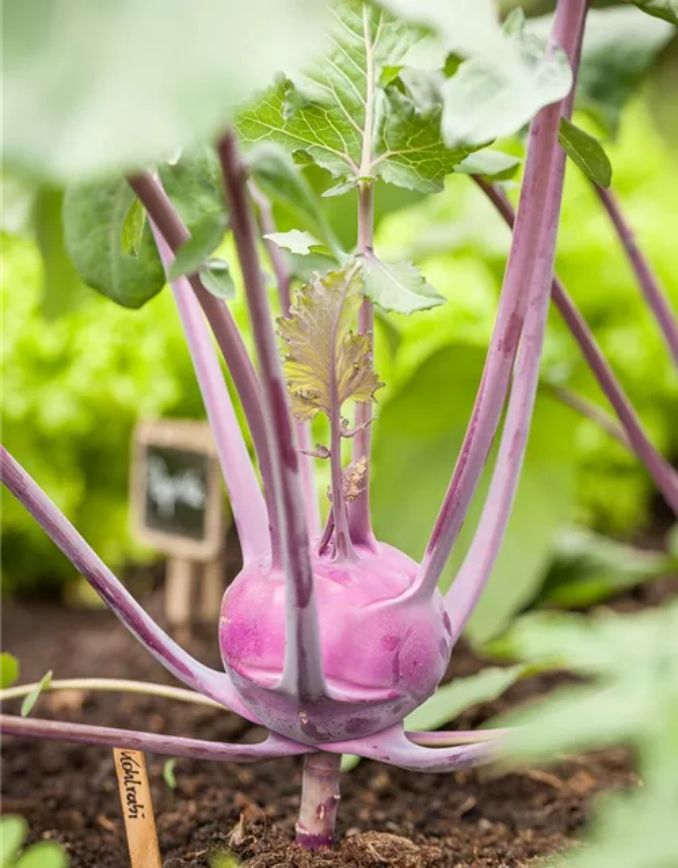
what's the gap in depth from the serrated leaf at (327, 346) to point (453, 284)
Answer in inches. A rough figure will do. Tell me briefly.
Looks like 27 in.
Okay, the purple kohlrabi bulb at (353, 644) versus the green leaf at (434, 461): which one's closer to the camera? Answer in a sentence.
It's the purple kohlrabi bulb.
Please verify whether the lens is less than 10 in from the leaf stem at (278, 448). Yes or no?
no
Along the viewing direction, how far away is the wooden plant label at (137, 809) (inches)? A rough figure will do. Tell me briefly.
Approximately 24 in.
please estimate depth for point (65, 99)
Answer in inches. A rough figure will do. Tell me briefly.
Around 16 in.
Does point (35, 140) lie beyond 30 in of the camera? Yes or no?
no
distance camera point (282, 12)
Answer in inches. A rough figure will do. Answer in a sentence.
It's 16 in away.
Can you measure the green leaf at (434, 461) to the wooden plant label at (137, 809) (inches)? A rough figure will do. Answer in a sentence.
I get 15 in.
